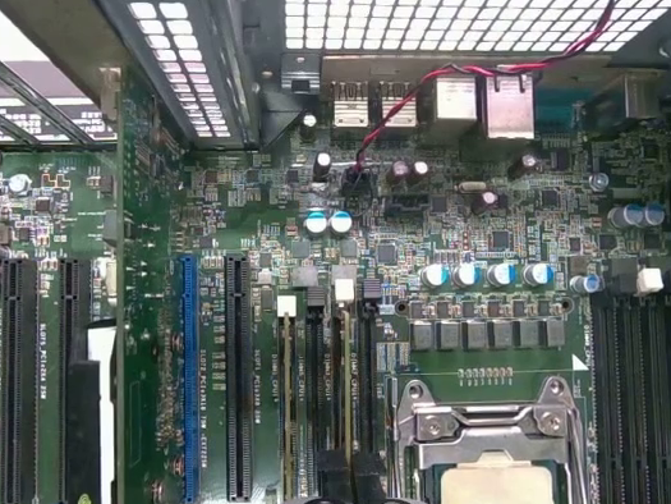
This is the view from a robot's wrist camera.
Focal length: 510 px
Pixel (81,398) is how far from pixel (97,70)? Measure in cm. 8.4
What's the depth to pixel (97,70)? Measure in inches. 5.2
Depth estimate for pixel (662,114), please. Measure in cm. 21.8
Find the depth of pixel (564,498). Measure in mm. 192
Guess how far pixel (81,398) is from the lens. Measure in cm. 12.0
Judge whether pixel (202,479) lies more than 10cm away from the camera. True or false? true
